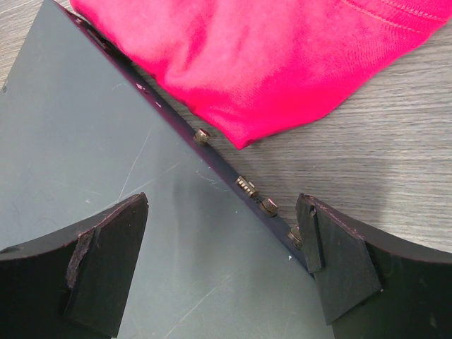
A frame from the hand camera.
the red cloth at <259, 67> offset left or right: Right 0.024 m
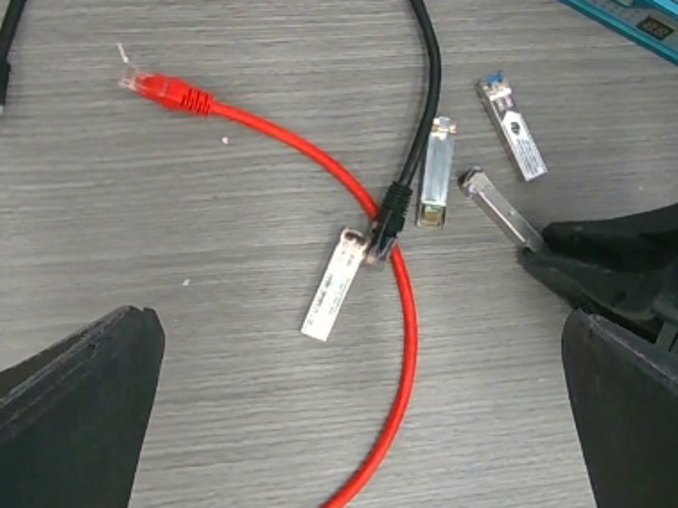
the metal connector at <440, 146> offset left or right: Right 0.037 m
